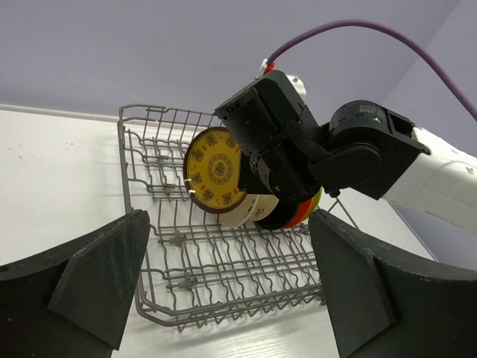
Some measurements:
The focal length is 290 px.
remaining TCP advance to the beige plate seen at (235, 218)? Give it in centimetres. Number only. 20.3
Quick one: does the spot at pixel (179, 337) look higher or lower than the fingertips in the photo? lower
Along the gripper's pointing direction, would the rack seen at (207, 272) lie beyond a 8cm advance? yes
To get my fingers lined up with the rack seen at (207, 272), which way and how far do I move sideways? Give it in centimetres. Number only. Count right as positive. -4.9
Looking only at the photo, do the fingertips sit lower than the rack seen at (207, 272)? no
